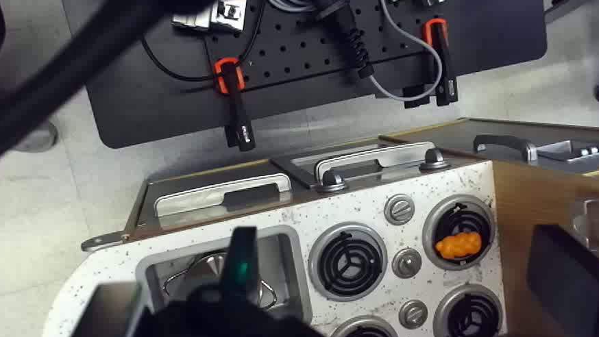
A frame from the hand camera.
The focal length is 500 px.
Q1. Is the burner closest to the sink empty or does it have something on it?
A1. Empty

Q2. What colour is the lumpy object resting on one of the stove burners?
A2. Orange

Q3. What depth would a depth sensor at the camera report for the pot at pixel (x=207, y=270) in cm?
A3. 81.8 centimeters.

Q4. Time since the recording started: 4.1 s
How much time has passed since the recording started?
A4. 4.1 seconds have passed since the recording started.

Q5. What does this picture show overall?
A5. A top-down view of a toy-like kitchen with a speckled white counter, a sink holding a metal pot, and coil burners with an orange object on one, beside a dark table with clamps and cables.

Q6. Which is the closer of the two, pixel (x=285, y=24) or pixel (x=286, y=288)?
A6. Pixel (x=285, y=24).

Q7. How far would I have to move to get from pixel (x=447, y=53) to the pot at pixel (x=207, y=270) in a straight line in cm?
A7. 49.5 centimeters.

